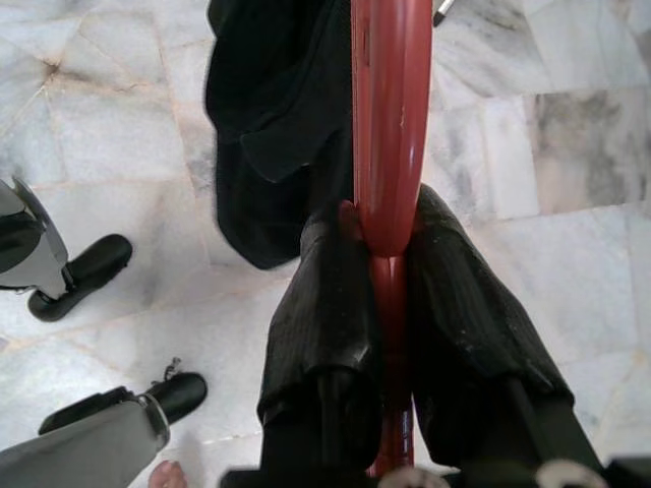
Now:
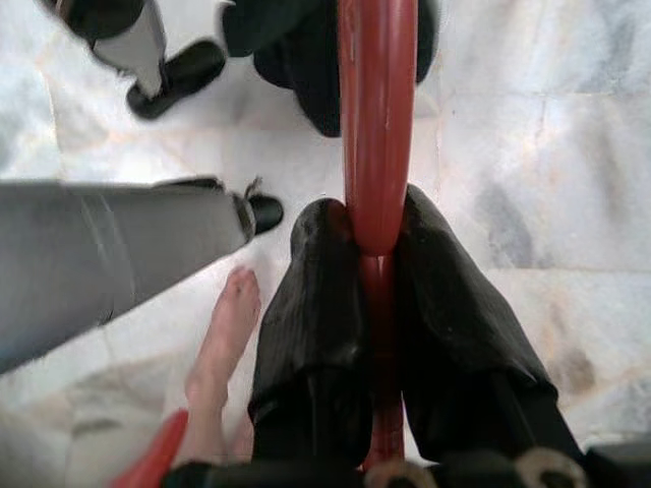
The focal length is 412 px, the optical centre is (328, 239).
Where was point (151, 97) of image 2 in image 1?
[55, 297]
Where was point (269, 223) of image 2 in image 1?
[193, 401]
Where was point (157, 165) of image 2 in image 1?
[64, 365]
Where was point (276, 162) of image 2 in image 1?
[192, 337]
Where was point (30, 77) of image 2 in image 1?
out of view
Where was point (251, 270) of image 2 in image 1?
[176, 462]
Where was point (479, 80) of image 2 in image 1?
hidden
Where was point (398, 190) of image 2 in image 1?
on the gripper
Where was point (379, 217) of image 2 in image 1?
moved
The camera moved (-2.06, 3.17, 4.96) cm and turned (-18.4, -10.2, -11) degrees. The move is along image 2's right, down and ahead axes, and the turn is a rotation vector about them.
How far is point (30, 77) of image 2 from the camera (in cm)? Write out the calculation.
Same point in image 1: out of view, so can't triangulate
Depth by eye ~ 71.8 cm
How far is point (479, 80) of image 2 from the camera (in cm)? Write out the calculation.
Same point in image 1: hidden, so can't triangulate
Depth by eye ~ 72.5 cm
